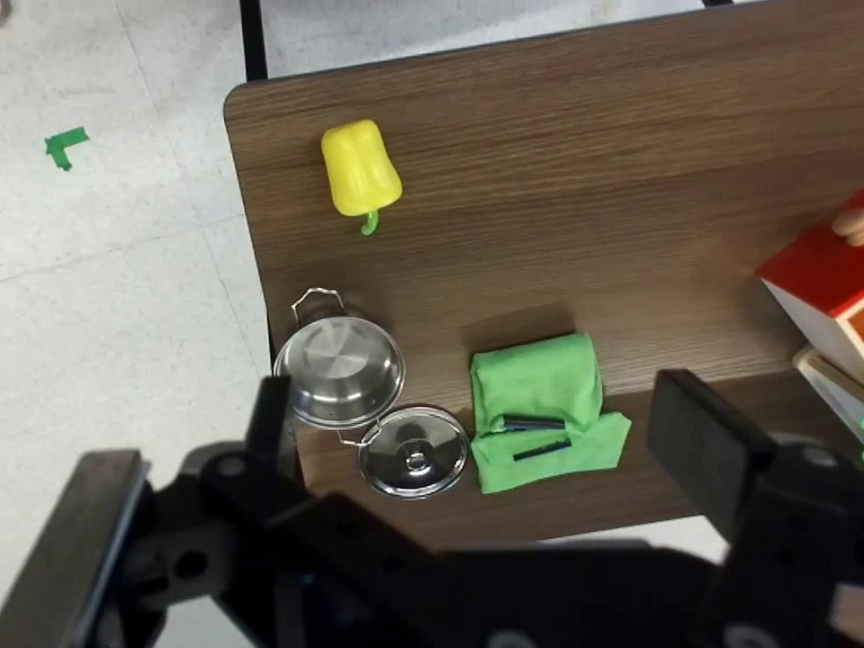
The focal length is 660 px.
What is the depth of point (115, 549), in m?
0.091
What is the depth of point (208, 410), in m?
1.449
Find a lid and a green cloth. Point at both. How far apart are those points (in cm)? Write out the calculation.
Lid: pixel (408, 480), depth ~ 59.8 cm
Green cloth: pixel (535, 382), depth ~ 54.1 cm
Offset across the image ~ 13.8 cm
Depth offset = 59.8 - 54.1 = 5.7 cm
Straight-line distance = sqrt(offset across the image**2 + depth offset**2) = sqrt(13.8**2 + 5.7**2) = 14.9 cm
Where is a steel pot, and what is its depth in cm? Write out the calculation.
Pixel: (339, 368)
Opposite edges: (292, 335), (387, 411)
Apparent size = sqrt((387 - 292)**2 + (411 - 335)**2) = 122 px
True size ~ 10.1 cm
Distance from the camera = focal length * true size / apparent size = 660 * 10.1 / 122 = 54.6 cm
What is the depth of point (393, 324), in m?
0.534
